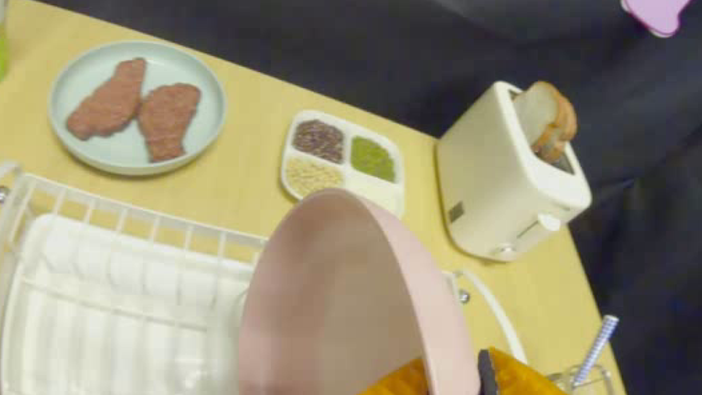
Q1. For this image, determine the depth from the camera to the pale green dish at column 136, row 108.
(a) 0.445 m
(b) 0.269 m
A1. (a) 0.445 m

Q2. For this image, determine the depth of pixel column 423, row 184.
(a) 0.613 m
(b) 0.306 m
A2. (a) 0.613 m

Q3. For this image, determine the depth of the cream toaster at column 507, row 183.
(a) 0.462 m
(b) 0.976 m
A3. (a) 0.462 m

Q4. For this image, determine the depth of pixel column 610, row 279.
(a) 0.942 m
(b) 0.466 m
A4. (a) 0.942 m

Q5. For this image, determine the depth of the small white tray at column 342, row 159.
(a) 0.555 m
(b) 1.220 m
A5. (a) 0.555 m

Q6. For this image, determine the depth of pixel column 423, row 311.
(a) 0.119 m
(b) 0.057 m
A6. (a) 0.119 m

